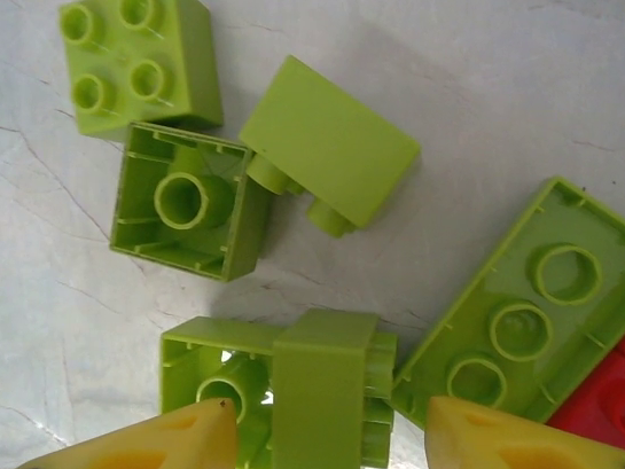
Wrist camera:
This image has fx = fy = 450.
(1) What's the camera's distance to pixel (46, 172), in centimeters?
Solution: 14.0 cm
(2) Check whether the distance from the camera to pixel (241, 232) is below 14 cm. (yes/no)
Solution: Yes
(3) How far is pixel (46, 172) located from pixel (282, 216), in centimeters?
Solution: 7.7 cm
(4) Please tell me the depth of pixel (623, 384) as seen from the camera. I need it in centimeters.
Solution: 8.9 cm
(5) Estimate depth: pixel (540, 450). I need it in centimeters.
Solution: 6.7 cm
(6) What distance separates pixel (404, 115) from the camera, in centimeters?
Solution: 11.3 cm
